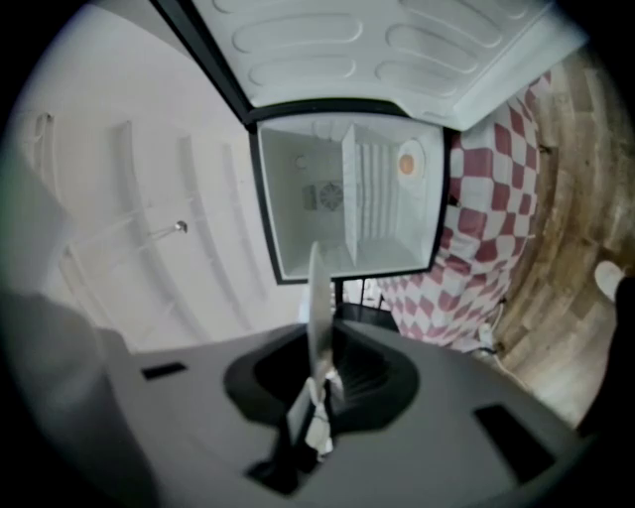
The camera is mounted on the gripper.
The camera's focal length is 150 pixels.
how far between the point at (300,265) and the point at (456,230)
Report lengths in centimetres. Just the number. 43
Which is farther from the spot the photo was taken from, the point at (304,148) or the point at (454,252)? point at (304,148)
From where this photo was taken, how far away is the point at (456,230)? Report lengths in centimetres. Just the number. 30
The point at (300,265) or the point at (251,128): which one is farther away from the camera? point at (300,265)
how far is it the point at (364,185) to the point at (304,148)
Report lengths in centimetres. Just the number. 23
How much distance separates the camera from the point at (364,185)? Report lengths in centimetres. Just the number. 47
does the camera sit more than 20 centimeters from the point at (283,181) yes
